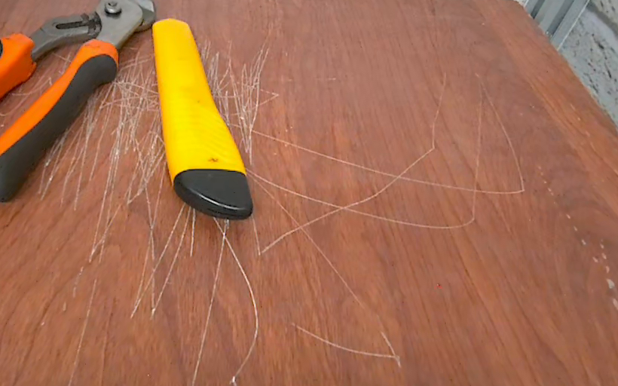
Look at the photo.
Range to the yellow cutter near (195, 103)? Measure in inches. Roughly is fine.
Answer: About 10 inches.
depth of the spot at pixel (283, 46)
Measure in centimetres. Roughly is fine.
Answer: 34 centimetres from the camera.
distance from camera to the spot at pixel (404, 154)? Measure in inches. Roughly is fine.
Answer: Close to 12 inches.
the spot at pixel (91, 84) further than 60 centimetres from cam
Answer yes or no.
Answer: No
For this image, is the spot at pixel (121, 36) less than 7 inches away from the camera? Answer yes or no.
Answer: No
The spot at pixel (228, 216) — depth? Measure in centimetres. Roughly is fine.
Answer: 22 centimetres or so.
